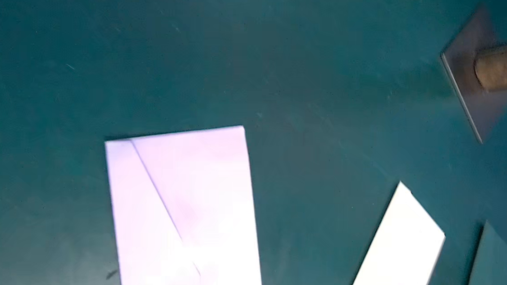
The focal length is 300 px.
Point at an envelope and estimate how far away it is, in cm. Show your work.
Location: (179, 177)
Opposite edges: (119, 262), (257, 247)
Size in pixels = √((257 - 119)² + (262 - 247)²) = 139 px
True size ≈ 11.0 cm
Depth = focal length × true size / size in pixels = 300 × 11.0 / 139 = 23.7 cm
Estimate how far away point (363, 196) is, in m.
0.327
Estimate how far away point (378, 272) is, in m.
0.331
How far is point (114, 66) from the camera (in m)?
0.221
